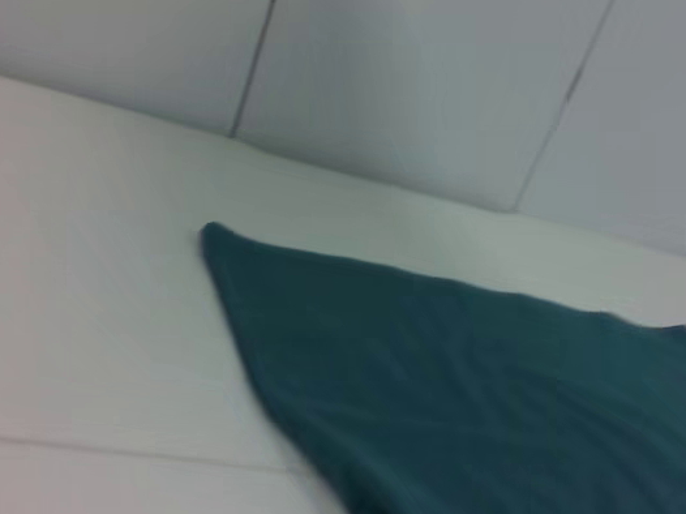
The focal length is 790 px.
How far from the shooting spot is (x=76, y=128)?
779 millimetres

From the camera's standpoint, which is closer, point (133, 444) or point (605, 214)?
point (133, 444)

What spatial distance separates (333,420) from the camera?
460 mm

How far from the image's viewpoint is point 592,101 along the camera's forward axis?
1040mm

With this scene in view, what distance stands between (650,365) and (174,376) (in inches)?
18.17

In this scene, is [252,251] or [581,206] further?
[581,206]

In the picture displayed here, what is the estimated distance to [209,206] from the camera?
0.709m

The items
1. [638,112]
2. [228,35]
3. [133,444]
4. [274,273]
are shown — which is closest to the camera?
[133,444]

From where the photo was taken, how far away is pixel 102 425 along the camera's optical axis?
386 millimetres

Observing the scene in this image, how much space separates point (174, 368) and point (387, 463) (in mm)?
133

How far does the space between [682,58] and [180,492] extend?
91.9 centimetres

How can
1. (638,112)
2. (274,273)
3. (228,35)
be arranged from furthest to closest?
(638,112), (228,35), (274,273)

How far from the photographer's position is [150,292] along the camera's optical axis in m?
0.527

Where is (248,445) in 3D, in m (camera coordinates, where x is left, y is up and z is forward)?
(0.050, -0.099, 0.414)

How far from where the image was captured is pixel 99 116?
83.3 cm

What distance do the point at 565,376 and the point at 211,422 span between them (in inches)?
12.84

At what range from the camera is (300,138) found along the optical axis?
965 millimetres

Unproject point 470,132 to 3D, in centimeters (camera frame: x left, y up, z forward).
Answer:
(-16.0, 15.7, 101.7)

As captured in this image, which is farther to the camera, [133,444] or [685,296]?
[685,296]

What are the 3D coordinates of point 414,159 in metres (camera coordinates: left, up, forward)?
(-0.090, 0.123, 1.014)

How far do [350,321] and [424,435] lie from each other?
0.131 meters

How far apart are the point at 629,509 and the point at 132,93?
66.7cm

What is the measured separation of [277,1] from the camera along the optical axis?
35.15 inches
